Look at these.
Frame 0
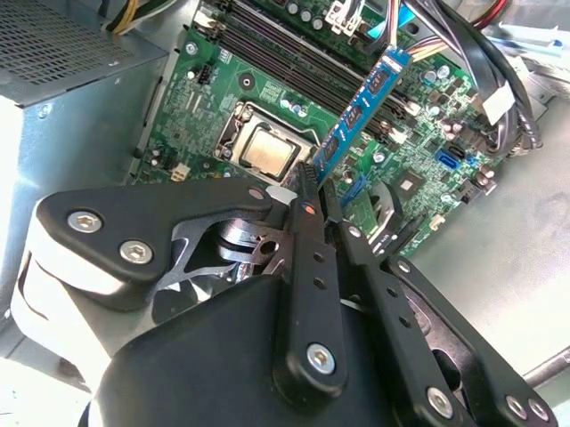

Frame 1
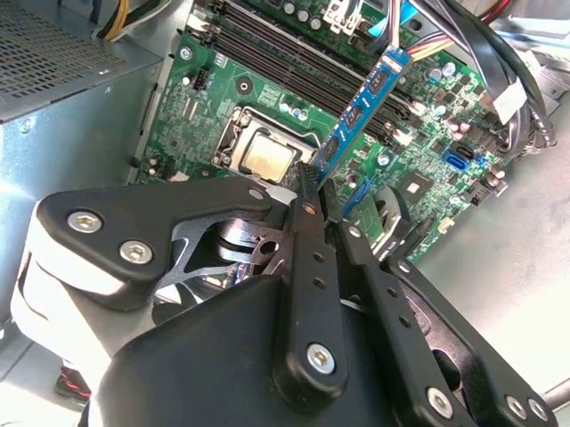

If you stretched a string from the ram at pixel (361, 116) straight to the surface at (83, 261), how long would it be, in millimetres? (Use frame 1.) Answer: 125
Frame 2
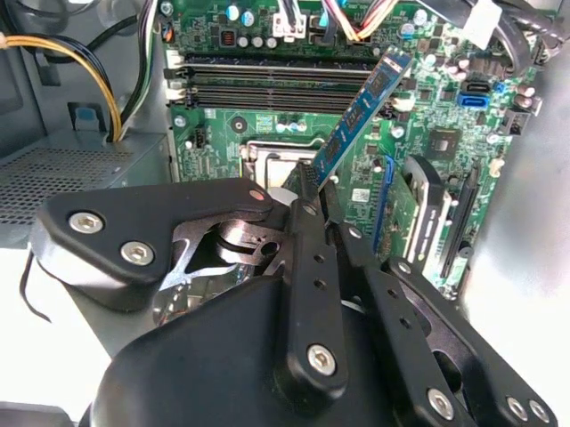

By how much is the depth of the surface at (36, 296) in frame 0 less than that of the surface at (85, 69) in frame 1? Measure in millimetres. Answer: 101
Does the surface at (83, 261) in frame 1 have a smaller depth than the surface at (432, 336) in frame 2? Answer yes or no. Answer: yes
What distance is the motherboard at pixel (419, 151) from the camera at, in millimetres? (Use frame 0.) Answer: 268
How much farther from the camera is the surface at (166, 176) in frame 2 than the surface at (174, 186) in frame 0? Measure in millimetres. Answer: 179
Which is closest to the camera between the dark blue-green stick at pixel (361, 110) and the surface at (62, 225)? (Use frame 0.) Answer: surface at (62, 225)
